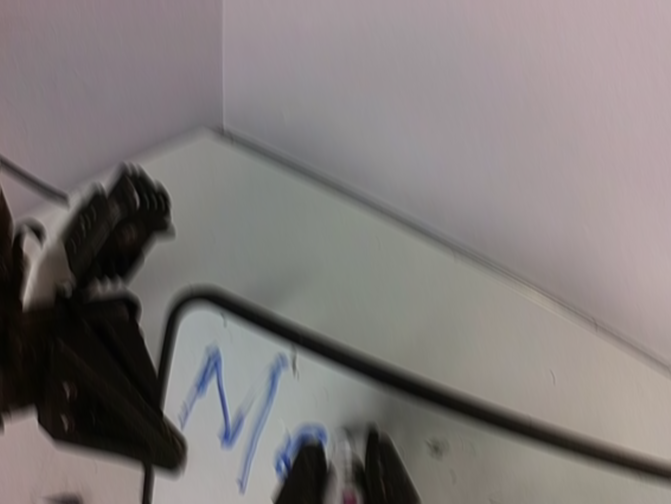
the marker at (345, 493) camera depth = 71 mm
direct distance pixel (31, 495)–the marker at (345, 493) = 319 mm
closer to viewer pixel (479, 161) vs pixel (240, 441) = pixel (240, 441)
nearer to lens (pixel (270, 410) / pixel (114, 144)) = pixel (270, 410)
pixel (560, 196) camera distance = 413 mm
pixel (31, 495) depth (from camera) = 220 mm
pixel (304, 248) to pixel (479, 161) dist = 233 mm
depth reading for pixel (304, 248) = 477 mm
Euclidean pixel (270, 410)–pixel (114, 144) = 570 mm
